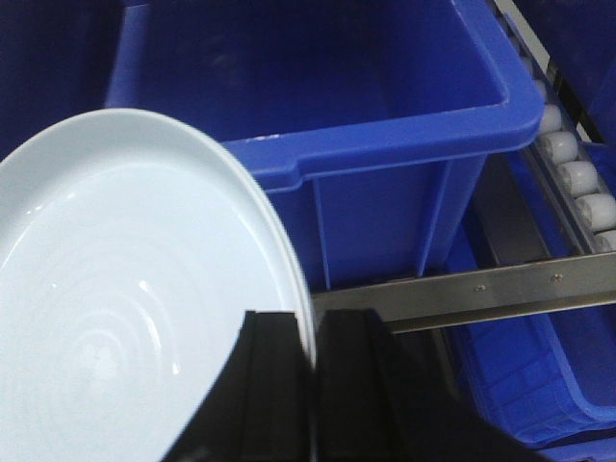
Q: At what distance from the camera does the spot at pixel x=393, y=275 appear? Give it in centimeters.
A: Roughly 35.3 centimeters
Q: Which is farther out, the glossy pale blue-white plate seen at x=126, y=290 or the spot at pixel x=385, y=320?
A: The spot at pixel x=385, y=320
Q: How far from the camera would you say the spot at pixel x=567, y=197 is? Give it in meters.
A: Roughly 0.422 meters
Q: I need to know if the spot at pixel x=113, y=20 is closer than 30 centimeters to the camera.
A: No
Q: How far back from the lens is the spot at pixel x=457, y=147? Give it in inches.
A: Roughly 8.8 inches
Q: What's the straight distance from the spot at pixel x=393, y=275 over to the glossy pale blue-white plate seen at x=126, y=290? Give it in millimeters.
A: Roughly 233 millimeters
